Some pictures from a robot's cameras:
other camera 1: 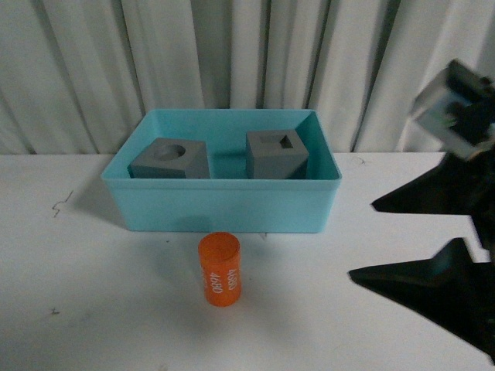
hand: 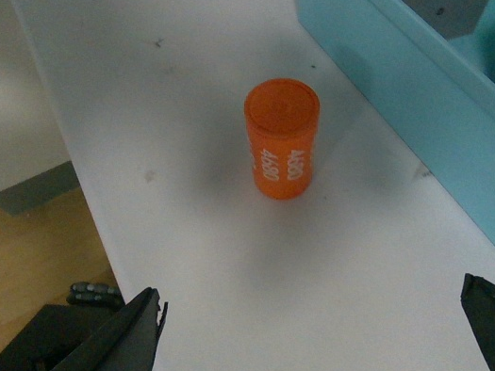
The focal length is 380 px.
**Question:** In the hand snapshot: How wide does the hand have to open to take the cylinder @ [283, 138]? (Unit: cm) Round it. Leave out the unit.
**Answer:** 4

